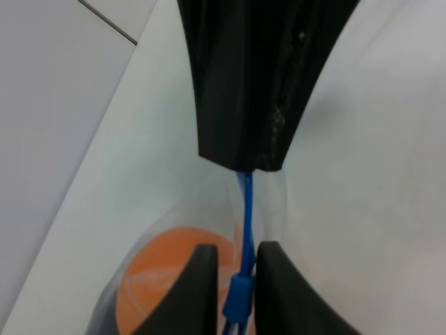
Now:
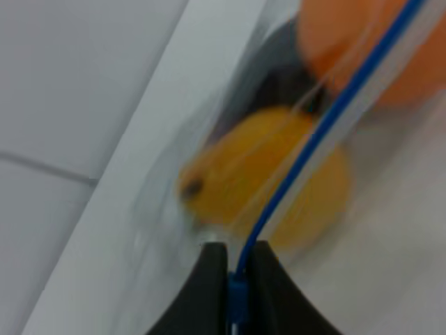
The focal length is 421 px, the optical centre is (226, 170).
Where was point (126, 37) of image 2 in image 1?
[7, 232]
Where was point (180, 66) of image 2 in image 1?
[62, 257]
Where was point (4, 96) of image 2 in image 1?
out of view
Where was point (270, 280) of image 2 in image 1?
on the gripper
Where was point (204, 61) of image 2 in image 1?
[82, 256]
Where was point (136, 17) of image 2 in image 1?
[17, 213]
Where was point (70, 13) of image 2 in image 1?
out of view
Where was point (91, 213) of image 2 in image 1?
out of view
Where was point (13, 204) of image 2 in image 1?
out of view
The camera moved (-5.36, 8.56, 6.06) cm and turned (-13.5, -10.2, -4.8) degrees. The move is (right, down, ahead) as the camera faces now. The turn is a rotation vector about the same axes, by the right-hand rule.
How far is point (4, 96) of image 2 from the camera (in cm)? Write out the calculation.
Same point in image 1: out of view, so can't triangulate
Depth ≈ 46.2 cm
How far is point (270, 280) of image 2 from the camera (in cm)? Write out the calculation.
Same point in image 1: it moves with the camera, so can't triangulate
Depth ≈ 9.7 cm
